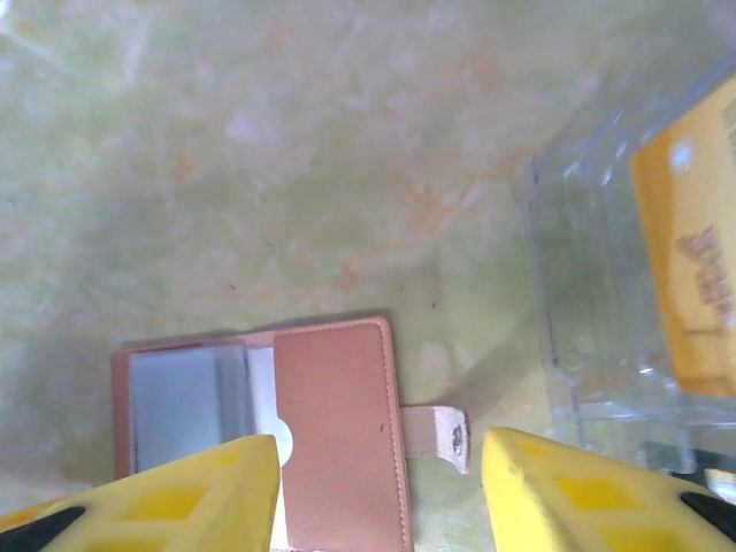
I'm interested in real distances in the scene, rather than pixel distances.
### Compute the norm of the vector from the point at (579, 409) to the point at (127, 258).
25.0 cm

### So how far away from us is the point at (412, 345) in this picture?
20.7 cm

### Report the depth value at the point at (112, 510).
6.3 cm

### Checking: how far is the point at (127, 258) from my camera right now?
26.0 cm

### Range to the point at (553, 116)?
20.1 cm

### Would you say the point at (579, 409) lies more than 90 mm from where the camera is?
Yes

